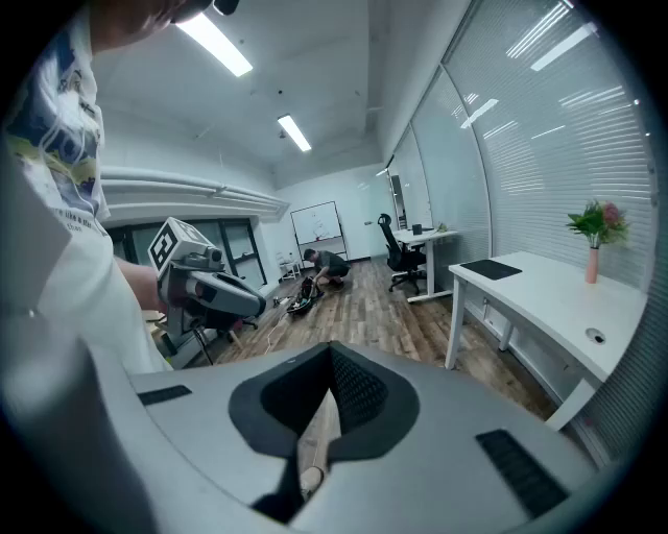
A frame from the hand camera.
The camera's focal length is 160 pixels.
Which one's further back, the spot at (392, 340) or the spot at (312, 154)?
the spot at (312, 154)
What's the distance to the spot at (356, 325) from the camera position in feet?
5.7 feet
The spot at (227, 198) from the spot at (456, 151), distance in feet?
11.6 feet
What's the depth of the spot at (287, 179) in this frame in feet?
14.3 feet
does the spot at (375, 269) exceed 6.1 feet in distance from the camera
yes
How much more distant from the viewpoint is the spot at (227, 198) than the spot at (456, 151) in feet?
4.9 feet
